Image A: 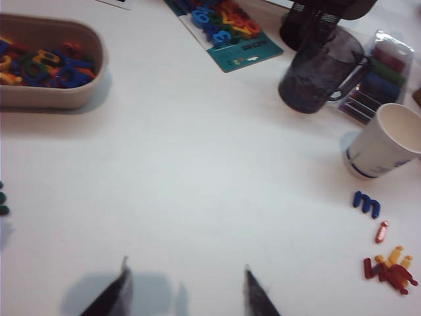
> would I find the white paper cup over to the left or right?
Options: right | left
right
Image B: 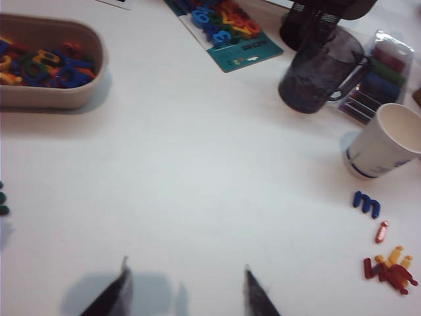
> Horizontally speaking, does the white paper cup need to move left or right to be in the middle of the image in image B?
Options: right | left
left
